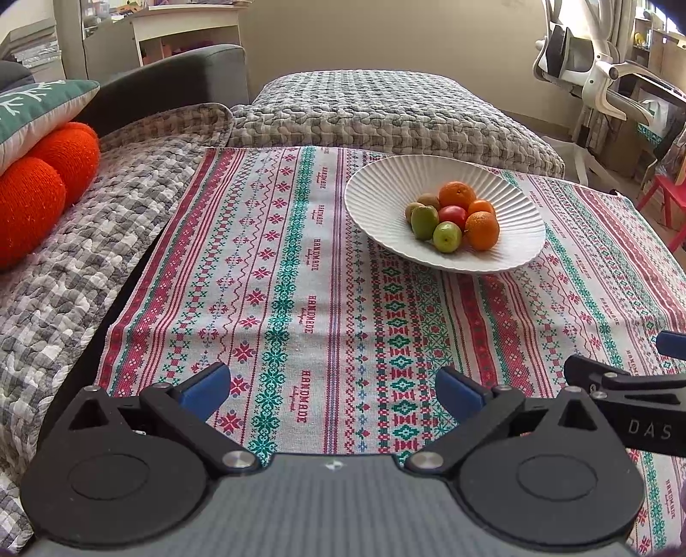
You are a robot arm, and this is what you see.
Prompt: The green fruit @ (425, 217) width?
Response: Approx. 2.7 cm

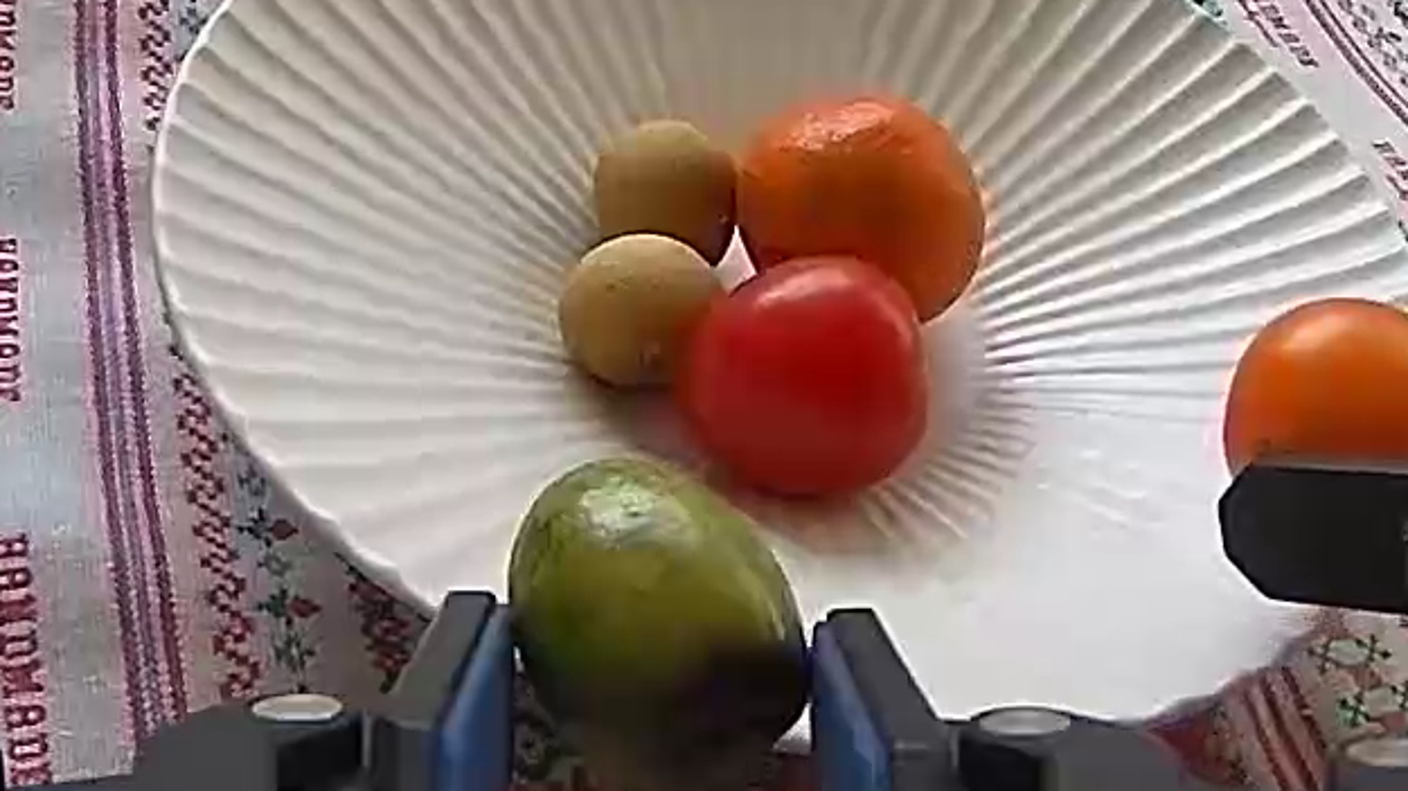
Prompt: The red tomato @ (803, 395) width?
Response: Approx. 3.8 cm

